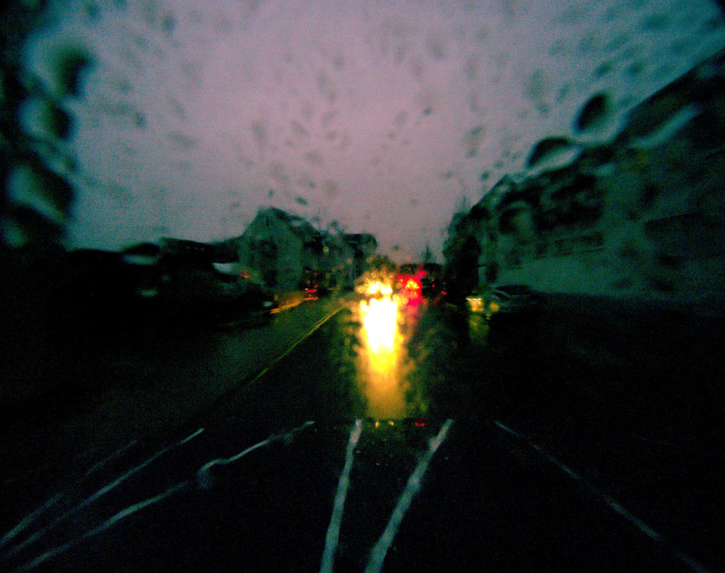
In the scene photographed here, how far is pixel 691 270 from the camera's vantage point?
8132 mm

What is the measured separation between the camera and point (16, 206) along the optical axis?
2.59 metres

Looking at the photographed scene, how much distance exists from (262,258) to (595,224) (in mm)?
37835

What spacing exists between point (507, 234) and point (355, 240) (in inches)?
1712

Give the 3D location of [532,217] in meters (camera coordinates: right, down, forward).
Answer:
(10.49, -4.30, 16.88)

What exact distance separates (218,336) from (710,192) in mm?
14637

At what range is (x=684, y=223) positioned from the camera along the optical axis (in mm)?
8371

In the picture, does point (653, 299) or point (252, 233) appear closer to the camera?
point (653, 299)

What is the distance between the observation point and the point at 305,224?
158 ft

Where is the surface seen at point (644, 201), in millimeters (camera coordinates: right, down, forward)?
(9736, -2941, 9473)

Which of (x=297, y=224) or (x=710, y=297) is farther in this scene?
(x=297, y=224)

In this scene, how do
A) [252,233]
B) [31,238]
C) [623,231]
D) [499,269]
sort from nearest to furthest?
[31,238], [623,231], [499,269], [252,233]

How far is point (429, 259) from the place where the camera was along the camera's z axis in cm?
4068

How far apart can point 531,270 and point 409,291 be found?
123 feet

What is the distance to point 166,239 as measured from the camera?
67.6 metres

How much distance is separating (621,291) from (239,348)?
13.5 metres

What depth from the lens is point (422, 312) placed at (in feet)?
46.8

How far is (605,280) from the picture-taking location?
11.1 m

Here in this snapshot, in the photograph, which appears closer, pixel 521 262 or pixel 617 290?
pixel 617 290

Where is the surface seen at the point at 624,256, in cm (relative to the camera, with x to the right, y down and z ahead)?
(976, -112, 1023)

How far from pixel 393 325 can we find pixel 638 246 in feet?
29.9

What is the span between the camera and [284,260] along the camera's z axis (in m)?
39.0

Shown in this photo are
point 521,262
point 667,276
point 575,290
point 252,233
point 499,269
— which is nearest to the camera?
point 667,276
